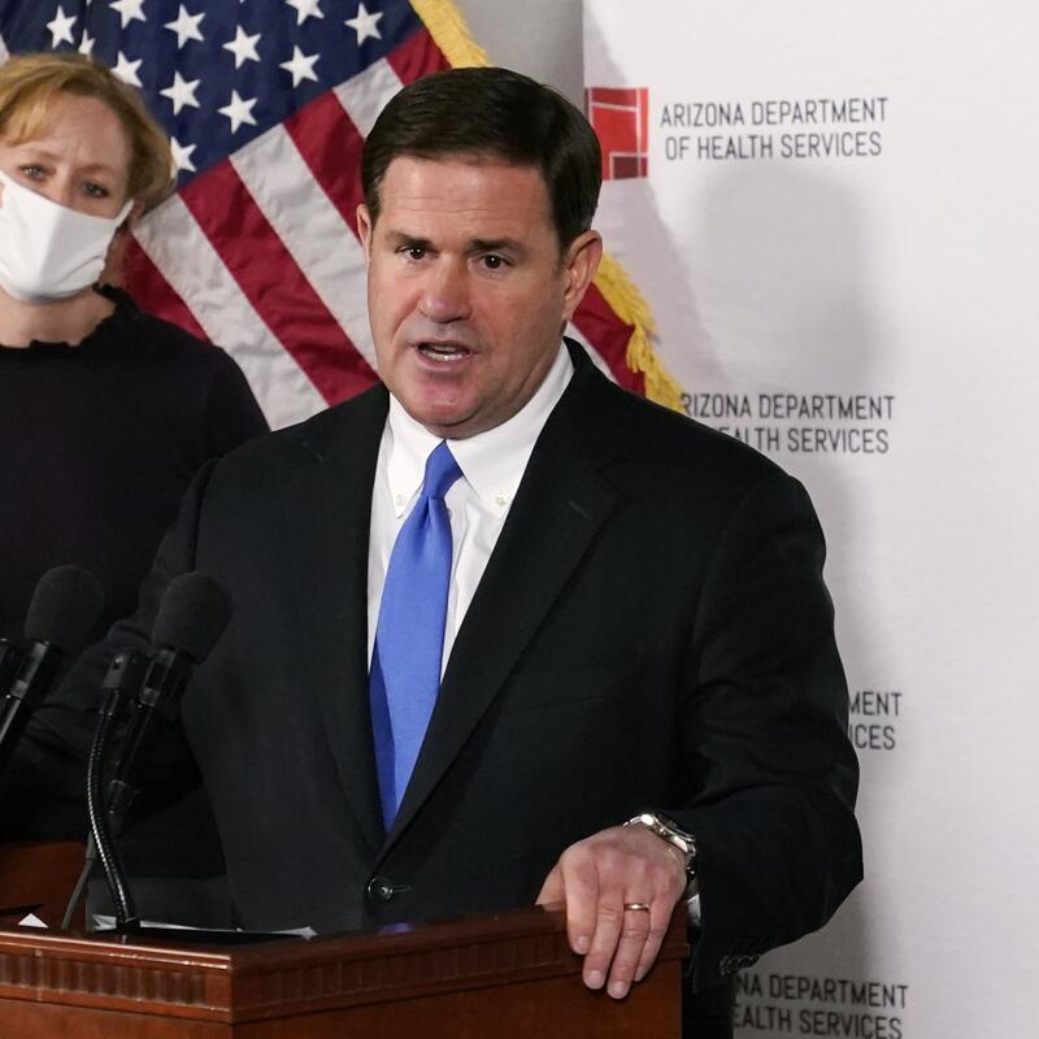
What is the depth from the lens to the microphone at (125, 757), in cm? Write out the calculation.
Opposite edges: (175, 576), (69, 925)
Physical size across the line of sight ≈ 22.6 cm
Size in pixels = √((175 − 69)² + (925 − 576)²) = 365 px
Focal length ≈ 8060 px
Distance = focal length × physical size ÷ size in pixels = 8060 × 22.6 ÷ 365 = 499.1 cm
